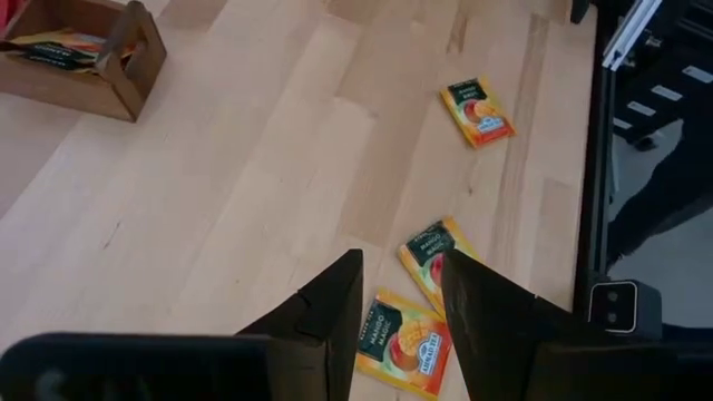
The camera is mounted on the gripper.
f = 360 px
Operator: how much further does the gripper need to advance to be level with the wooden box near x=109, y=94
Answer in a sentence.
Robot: Projected onto the approach axis, the distance from the fingertips to the wooden box comes to 19 centimetres.
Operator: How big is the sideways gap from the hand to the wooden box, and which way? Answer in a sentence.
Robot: Laterally, the wooden box lies away from the gripper tips by 20 centimetres to the left.
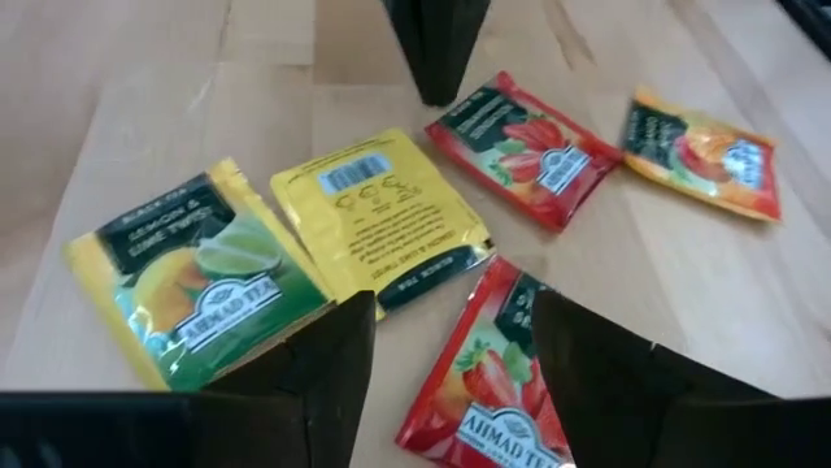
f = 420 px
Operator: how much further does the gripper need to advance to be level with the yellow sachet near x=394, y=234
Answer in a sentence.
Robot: Projected onto the approach axis, the distance from the fingertips to the yellow sachet near x=394, y=234 comes to 6 centimetres.
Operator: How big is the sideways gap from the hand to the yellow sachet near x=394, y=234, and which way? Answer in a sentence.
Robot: Laterally, the yellow sachet near x=394, y=234 lies away from the gripper tips by 2 centimetres to the left.
